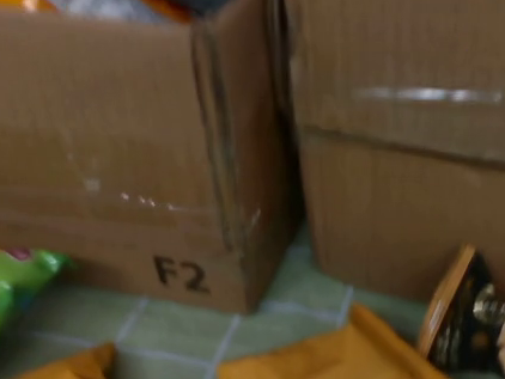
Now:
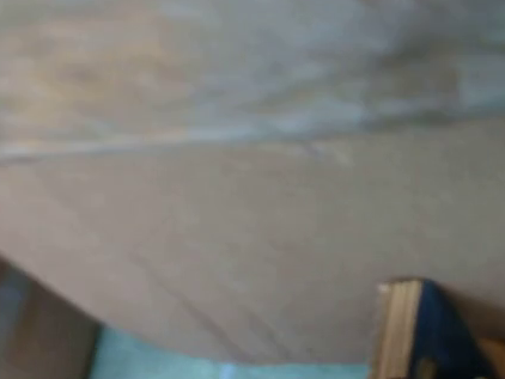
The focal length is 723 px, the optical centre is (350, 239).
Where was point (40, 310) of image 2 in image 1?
[283, 222]
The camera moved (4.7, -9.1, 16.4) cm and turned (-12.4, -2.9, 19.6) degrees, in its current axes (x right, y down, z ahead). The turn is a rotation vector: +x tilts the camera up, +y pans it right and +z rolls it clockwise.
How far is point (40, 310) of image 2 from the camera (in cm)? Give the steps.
In image 1: (283, 222)
Lens distortion: small
Without the rotation = (283, 222) rotated by (12.4, 2.9, -19.6) degrees = (289, 84)
Disparity in x = 289 − 40 = 249 px
Pixels from centre = 289 − 350 = -61 px
Depth = (focal length × move right − pixels from centre × move ahead) ÷ disparity = (723 × 4.7 − (-61) × 16.4) ÷ 249 = (3398.1 − (-1000.4)) ÷ 249 = 4398.5 ÷ 249 = 17.7 cm
